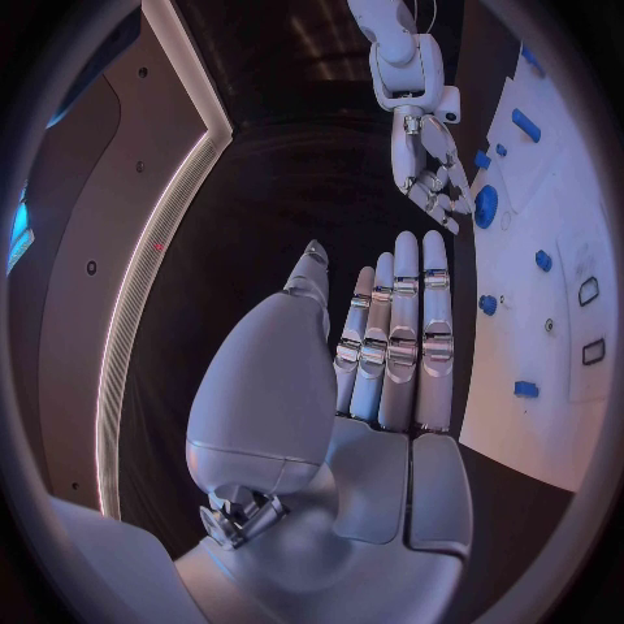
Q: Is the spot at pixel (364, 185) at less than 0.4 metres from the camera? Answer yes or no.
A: No
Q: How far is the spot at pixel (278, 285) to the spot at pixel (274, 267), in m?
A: The distance is about 0.069 metres.
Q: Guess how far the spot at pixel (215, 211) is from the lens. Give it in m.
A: Close to 0.904 metres.
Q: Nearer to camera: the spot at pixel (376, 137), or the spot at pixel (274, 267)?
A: The spot at pixel (274, 267), it seems.
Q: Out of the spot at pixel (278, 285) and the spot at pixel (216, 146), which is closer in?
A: The spot at pixel (278, 285) is nearer the lens.
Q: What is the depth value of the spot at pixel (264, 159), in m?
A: Maybe 0.937 metres.
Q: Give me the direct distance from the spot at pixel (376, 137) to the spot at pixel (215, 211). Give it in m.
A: roughly 1.017 metres
